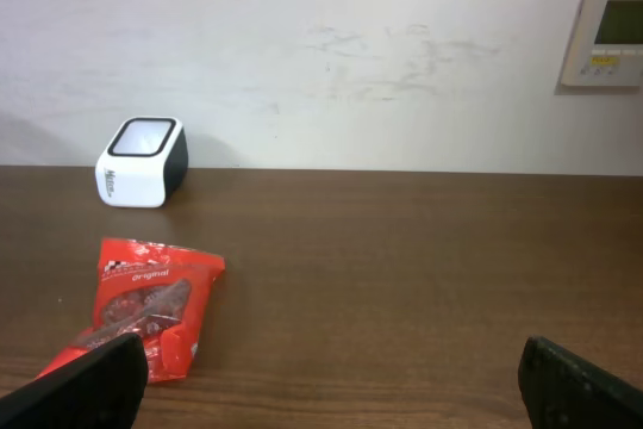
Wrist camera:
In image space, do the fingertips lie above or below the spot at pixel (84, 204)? Below
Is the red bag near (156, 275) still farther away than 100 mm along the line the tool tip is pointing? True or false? True
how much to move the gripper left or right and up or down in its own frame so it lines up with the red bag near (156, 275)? 152 mm left, then 116 mm down
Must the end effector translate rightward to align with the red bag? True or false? False
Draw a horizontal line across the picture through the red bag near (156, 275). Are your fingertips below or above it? Below
